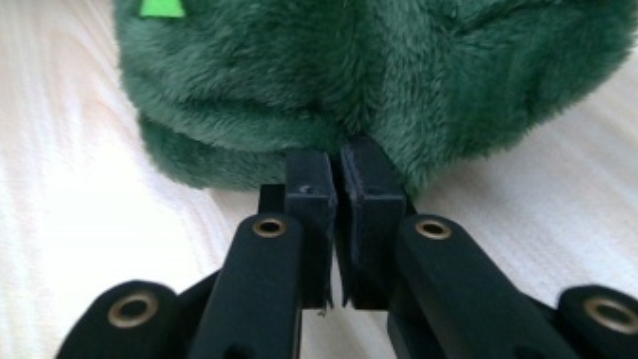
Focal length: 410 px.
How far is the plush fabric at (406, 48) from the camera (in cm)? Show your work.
True span ~ 9.9 cm
Endpoints: (120, 48), (631, 48)
Span in the image = 631 - 120 = 511 px
Distance = focal length * true span / span in the image = 410 * 9.9 / 511 = 7.9 cm
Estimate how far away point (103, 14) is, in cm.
17.6
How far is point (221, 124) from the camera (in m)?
0.087
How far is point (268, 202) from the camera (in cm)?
8.5
